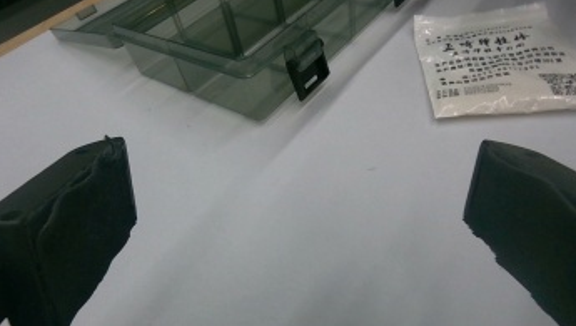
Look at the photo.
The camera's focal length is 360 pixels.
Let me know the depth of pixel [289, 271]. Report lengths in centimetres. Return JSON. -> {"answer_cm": 14.4}
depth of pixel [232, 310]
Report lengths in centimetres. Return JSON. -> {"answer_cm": 13.6}
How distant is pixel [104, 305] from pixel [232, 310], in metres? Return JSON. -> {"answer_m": 0.056}
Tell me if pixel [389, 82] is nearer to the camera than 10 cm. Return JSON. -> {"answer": false}
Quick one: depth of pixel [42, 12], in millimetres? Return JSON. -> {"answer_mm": 1474}
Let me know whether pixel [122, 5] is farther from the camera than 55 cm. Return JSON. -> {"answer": false}
